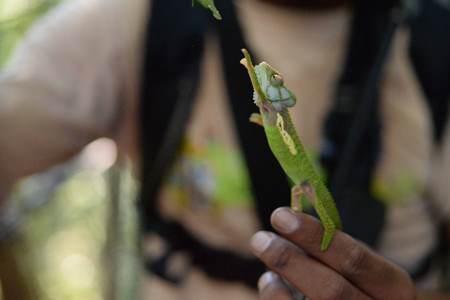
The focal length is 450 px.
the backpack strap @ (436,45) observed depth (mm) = 476
